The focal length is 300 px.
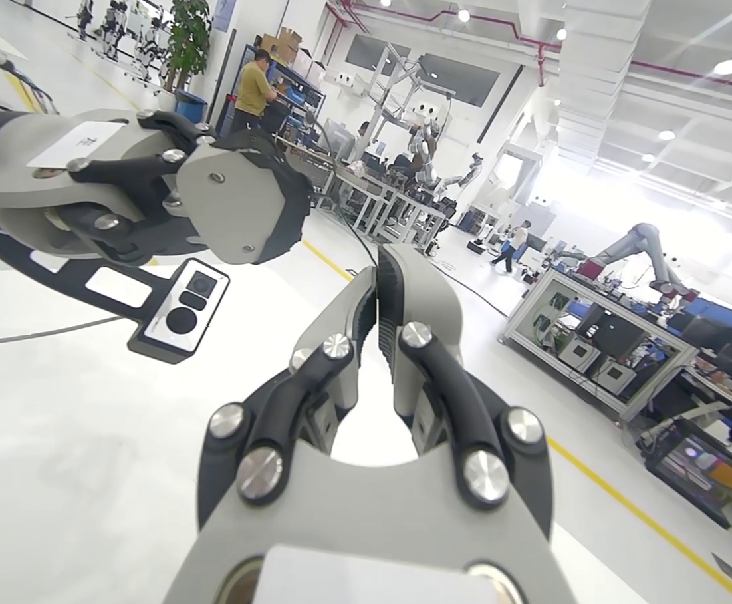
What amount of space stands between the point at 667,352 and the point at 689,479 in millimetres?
956

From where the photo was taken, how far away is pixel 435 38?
531.6 cm

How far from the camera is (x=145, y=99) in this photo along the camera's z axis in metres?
4.441

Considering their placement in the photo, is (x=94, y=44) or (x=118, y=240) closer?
(x=118, y=240)

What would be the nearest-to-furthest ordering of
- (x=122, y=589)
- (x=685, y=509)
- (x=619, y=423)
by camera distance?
(x=122, y=589) < (x=685, y=509) < (x=619, y=423)

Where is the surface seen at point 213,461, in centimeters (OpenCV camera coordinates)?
(-3.2, 3.3, 6.9)

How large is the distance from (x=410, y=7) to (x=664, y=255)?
614.4 centimetres

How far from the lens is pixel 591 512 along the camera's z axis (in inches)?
64.88

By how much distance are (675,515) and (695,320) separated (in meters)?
1.743

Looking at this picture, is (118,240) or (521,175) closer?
(118,240)

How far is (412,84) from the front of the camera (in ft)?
13.851

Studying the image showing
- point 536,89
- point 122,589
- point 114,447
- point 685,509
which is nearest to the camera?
point 122,589

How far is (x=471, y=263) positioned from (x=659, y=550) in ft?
15.511

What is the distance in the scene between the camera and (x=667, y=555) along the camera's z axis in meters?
1.623

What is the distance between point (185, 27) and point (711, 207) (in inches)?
360.43

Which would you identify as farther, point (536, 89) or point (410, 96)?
point (536, 89)

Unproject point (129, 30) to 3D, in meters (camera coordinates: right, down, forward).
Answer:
(-3.945, -4.562, 4.520)

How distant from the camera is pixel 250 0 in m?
3.809

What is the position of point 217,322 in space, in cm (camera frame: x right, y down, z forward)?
(-24.7, 3.0, 51.3)

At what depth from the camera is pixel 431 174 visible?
3.877 meters

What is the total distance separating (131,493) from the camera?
11.73 inches

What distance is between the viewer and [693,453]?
83.30 inches

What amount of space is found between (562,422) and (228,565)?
2.784 meters
